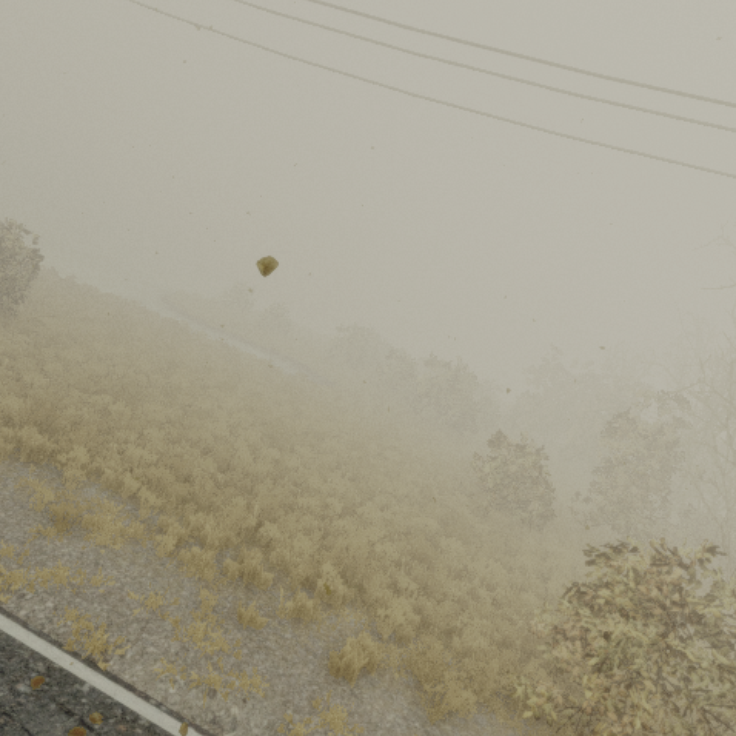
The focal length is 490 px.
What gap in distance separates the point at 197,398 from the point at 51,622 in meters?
10.5

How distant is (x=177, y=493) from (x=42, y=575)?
10.3 ft

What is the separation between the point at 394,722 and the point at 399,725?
0.21 ft

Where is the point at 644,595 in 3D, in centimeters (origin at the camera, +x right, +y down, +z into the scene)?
(373, 311, 699)

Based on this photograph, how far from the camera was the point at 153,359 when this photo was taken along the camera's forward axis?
55.1 ft

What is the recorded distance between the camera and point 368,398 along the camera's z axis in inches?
1019

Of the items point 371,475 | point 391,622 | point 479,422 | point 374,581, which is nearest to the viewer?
point 391,622

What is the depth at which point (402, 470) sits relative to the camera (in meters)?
16.0

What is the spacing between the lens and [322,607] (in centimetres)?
790

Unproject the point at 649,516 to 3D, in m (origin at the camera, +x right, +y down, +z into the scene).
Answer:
(8.87, 4.77, 16.37)

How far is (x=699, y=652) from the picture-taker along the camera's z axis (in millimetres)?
6263

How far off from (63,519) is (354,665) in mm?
4936

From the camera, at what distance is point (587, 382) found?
32.2 m

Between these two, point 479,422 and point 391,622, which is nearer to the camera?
point 391,622

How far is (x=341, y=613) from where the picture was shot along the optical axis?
25.9 feet

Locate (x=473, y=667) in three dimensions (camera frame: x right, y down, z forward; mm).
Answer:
(1504, 4353, 7234)

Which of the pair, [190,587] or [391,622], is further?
[391,622]

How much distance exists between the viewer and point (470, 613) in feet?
31.2

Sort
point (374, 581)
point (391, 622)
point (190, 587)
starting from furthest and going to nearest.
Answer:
1. point (374, 581)
2. point (391, 622)
3. point (190, 587)

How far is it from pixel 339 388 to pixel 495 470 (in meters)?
10.6

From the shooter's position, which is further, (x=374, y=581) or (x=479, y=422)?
(x=479, y=422)

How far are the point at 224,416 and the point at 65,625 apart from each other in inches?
330

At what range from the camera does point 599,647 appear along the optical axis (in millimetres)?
6093
